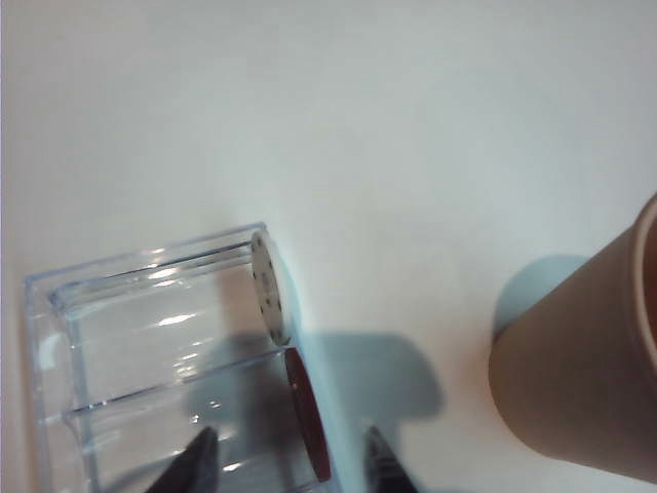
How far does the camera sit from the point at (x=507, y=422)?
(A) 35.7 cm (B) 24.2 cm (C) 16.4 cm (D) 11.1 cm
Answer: (C)
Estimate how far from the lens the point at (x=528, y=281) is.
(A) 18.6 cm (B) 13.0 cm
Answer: (A)
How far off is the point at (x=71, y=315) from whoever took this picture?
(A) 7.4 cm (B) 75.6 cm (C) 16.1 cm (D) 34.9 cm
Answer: (C)
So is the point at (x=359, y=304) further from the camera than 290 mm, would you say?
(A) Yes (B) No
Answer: (B)
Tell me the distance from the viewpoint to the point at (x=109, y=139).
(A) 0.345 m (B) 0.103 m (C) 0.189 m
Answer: (C)
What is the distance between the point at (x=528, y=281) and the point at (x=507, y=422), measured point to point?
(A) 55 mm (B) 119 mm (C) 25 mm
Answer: (A)
